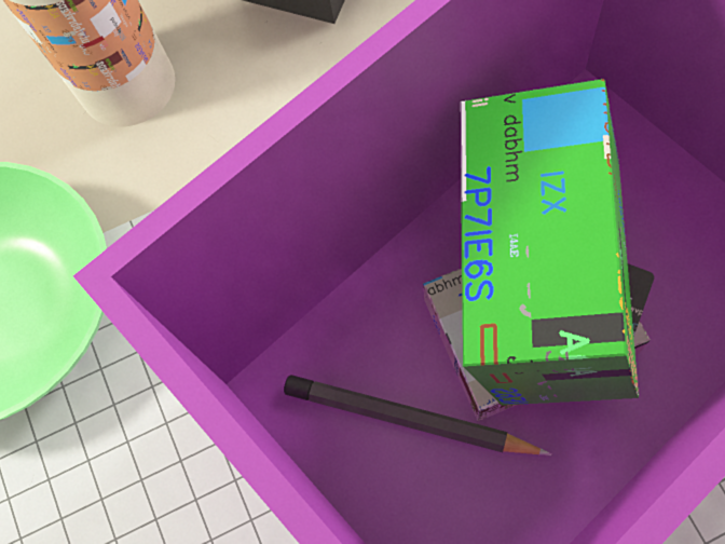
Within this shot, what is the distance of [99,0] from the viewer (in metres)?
0.436

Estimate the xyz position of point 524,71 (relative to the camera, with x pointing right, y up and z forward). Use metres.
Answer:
(0.085, 0.105, 0.442)

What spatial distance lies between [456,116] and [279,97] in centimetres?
14.7

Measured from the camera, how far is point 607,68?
489 millimetres

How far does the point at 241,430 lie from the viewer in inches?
11.04

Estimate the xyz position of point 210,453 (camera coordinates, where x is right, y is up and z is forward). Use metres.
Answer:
(-0.079, -0.095, 0.450)

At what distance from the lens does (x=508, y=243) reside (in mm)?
356

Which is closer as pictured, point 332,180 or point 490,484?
point 332,180

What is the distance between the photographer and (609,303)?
13.08 inches

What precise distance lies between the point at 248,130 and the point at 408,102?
0.174 meters

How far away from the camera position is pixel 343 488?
435 mm

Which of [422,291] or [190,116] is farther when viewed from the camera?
[190,116]

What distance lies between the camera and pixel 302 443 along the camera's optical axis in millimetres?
445

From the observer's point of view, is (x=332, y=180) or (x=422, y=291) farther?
(x=422, y=291)

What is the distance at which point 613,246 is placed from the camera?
1.114ft

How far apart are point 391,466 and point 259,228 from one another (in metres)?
0.153

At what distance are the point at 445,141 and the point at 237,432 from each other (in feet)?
0.691
